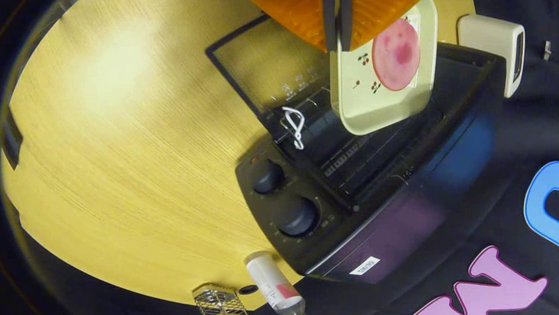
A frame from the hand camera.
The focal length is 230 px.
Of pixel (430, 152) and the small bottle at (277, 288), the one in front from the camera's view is pixel (430, 152).
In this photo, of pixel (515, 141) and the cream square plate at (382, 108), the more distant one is pixel (515, 141).
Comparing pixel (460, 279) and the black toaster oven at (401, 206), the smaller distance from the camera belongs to the black toaster oven at (401, 206).
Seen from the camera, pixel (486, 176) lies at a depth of 50.7 centimetres.
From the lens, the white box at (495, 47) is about 27.1 centimetres away.
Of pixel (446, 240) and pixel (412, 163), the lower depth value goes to pixel (412, 163).
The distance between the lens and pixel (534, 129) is 41.9 centimetres.
